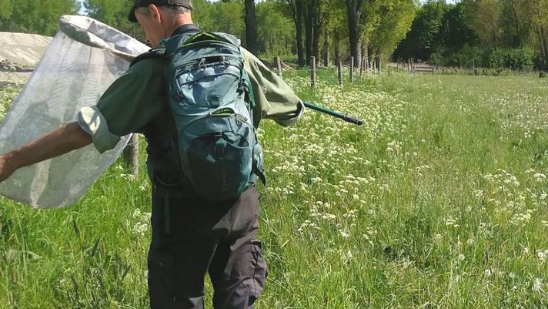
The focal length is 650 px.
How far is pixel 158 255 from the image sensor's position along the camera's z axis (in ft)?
10.2

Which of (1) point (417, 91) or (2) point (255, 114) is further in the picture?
(1) point (417, 91)

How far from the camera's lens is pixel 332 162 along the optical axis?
312 inches

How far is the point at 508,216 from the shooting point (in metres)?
6.37

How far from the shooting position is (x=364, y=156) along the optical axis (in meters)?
8.85

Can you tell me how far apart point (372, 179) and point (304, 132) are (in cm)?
265

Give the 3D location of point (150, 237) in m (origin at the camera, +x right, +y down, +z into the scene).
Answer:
(-0.97, 0.66, 5.18)

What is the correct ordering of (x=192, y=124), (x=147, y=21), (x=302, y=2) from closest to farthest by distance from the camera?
1. (x=192, y=124)
2. (x=147, y=21)
3. (x=302, y=2)

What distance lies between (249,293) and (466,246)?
2.82 metres

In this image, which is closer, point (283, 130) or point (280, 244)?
point (280, 244)

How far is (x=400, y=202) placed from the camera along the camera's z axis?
6.48m

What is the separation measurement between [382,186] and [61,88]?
4.18m

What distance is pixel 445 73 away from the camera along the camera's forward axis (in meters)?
72.4

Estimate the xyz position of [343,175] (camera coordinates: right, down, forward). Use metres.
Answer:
(0.78, 0.23, 7.25)

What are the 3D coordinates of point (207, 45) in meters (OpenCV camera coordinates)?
(-0.30, -0.49, 2.96)

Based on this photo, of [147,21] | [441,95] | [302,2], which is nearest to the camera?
[147,21]

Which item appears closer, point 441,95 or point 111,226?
point 111,226

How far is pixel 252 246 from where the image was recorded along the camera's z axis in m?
3.28

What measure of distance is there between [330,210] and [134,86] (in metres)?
3.57

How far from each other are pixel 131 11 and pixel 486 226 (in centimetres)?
392

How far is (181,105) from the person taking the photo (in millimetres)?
2781

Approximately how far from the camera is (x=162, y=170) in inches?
121

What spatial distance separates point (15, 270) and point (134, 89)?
152 centimetres
